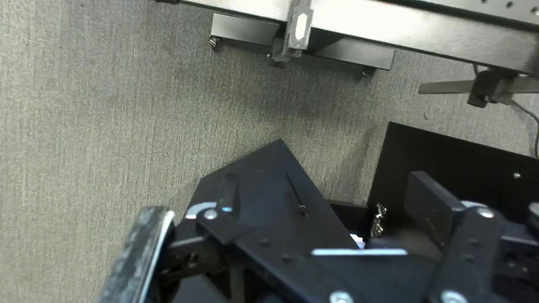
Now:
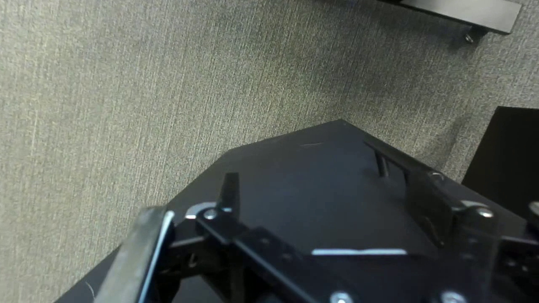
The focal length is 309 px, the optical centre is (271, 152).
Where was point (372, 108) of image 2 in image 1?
[306, 129]
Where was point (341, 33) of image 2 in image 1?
[275, 75]
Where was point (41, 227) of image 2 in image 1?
[41, 265]
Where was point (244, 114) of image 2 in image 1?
[208, 146]
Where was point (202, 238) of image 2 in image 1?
on the gripper
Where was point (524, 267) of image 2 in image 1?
on the gripper
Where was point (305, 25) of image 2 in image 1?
[246, 72]
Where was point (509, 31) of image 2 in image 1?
[389, 68]
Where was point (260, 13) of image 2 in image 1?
[210, 66]
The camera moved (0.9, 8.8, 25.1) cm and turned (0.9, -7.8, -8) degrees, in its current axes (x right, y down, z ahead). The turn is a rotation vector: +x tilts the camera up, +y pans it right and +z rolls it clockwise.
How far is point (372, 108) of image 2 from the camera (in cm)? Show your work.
Same point in image 1: (306, 129)
Lens distortion: small
Corrected for the turn = (306, 129) rotated by (-0.9, 7.8, 8) degrees = (352, 142)
Parallax in y = 142 - 108 = 34 px
Pixels from centre = 142 - 152 = -10 px
Depth = (focal length · move down - pixels from centre · move ahead) / parallax = (309 · 8.8 - (-10) · 25.1) / 34 = (2719.2 - (-251)) / 34 = 2970.2 / 34 = 87.4 cm
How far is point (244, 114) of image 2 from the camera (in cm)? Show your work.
Same point in image 1: (208, 146)
Lens distortion: small
Corrected for the turn = (208, 146) rotated by (-0.9, 7.8, 8) degrees = (252, 145)
Parallax in y = 145 - 114 = 31 px
Pixels from centre = 145 - 152 = -7 px
Depth = (focal length · move down - pixels from centre · move ahead) / parallax = (309 · 8.8 - (-7) · 25.1) / 31 = (2719.2 - (-175.7)) / 31 = 2894.9 / 31 = 93.4 cm
